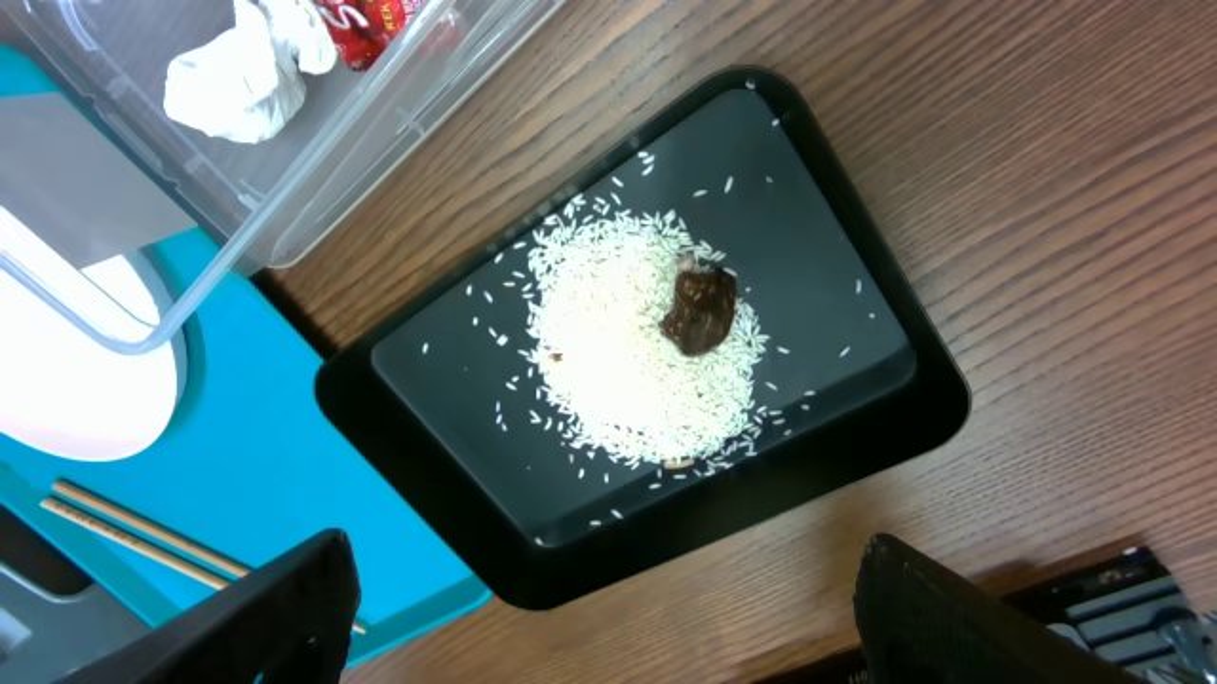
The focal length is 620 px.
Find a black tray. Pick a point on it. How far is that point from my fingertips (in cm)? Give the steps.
Where the fingertips would meet: pixel (601, 566), depth ≈ 9.5 cm
Black tray: pixel (483, 477), depth ≈ 37.2 cm
Forward = object depth - fingertip depth = 37.2 - 9.5 = 27.7 cm
Right of the fingertips ≈ -7.2 cm
Down from the fingertips ≈ 4.9 cm
Total distance = √(forward² + right² + down²) = √(27.7² + (-7.2)² + 4.9²) = 29.0 cm
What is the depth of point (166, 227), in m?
0.286
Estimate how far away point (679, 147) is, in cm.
27.2
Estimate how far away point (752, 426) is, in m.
0.326
